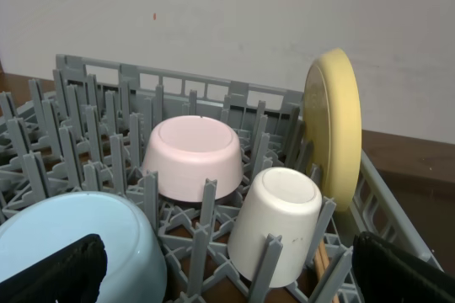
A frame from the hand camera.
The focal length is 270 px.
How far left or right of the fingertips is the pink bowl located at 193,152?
It's 3.3 cm to the left.
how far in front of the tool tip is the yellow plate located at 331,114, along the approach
Looks like 17.2 cm.
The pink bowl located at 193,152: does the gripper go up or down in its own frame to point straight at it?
You'd move down.
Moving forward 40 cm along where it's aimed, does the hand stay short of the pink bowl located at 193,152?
No.
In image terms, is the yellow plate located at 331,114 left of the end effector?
No.
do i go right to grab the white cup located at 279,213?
Yes.
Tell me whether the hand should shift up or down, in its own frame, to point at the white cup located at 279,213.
The gripper should go down.
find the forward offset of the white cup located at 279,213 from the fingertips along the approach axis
10.0 cm or so.
